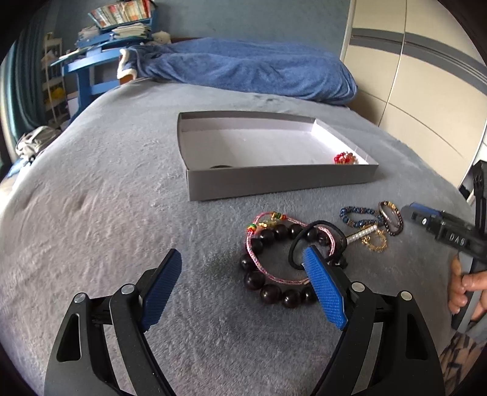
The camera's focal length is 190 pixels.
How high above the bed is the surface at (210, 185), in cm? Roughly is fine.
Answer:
2
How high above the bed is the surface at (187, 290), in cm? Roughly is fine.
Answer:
0
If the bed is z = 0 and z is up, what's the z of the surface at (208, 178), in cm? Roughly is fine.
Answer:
3
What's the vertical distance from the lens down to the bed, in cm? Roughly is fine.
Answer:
12
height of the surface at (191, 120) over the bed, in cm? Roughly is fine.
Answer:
2
